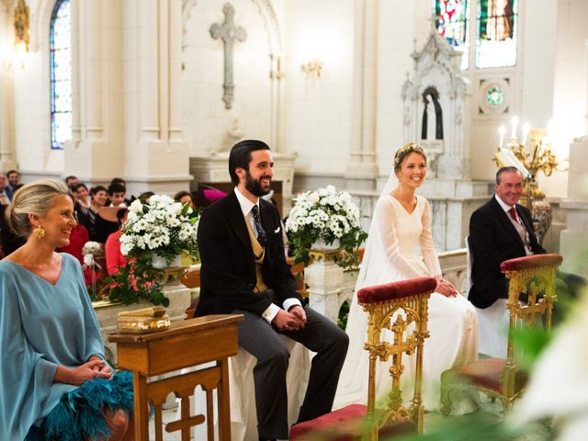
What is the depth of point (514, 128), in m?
8.875
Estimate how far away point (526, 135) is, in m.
8.828
